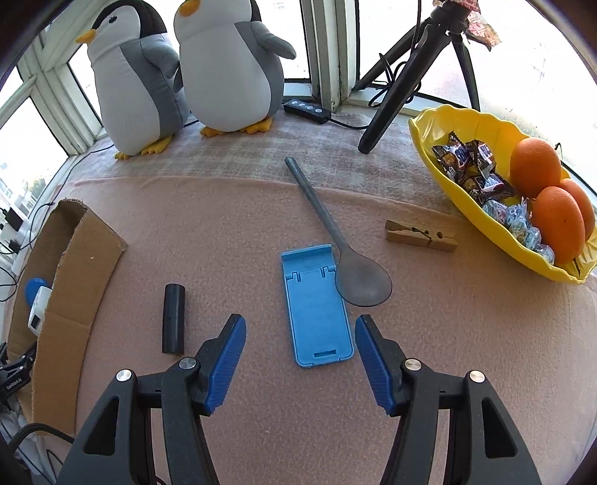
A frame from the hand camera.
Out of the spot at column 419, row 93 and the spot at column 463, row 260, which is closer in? the spot at column 463, row 260
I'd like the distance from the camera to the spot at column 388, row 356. ~3.1 inches
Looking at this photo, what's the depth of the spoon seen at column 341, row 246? ~6.4 inches
